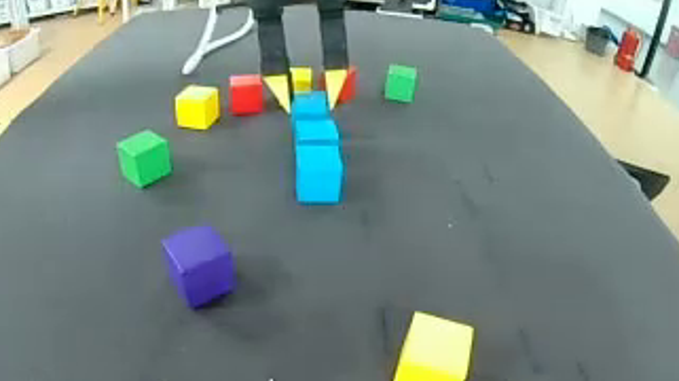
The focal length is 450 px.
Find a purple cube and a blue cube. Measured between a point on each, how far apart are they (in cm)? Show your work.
Purple cube: at (199, 259), depth ≈ 22.3 cm
Blue cube: at (318, 159), depth ≈ 30.5 cm
Offset in the image plane ≈ 8.7 cm
Depth offset = 30.5 - 22.3 = 8.2 cm
Total distance = sqrt(offset in the image plane^2 + depth offset^2) = sqrt(8.7^2 + 8.2^2) = 12.0 cm
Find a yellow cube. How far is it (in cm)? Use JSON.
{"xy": [434, 356], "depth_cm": 19.4}
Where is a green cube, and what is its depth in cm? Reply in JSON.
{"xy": [142, 155], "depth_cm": 29.7}
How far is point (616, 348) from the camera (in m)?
0.243
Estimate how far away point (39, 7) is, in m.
3.171
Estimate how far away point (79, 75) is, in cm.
47.3
